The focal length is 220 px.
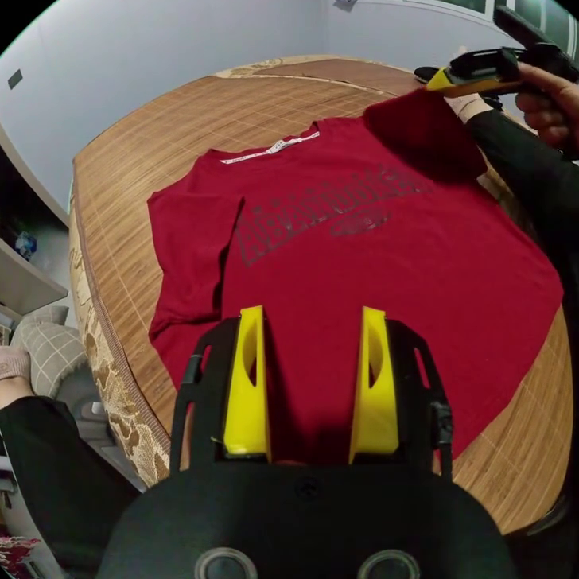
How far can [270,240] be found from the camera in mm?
236

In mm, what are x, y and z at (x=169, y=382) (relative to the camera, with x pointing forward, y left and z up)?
(171, 107, -78)

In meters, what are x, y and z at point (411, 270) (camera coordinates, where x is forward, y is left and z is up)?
(0.201, -0.119, 0.021)

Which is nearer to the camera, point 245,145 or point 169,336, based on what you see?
point 169,336

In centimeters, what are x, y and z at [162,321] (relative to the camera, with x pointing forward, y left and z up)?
(19.0, 11.8, -2.7)

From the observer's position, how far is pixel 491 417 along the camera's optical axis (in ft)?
0.40

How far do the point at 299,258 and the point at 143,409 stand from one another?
0.21 meters

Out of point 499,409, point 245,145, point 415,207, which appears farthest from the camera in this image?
point 245,145

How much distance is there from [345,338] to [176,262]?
0.598ft

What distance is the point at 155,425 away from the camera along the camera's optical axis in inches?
6.02

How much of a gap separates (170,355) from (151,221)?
18.3cm

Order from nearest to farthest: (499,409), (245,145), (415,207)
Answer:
(499,409) → (415,207) → (245,145)

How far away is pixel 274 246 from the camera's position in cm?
23.2

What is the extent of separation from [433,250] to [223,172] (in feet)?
0.99

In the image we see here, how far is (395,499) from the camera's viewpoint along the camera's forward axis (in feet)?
0.11

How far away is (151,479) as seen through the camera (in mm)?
137

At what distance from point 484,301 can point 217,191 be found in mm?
345

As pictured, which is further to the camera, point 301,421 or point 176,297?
point 176,297

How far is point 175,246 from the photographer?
0.23 meters

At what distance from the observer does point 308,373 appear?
0.547ft

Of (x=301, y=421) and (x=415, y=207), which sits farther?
(x=415, y=207)

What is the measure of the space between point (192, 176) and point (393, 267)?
0.31 meters

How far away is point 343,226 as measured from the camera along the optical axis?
0.24 meters
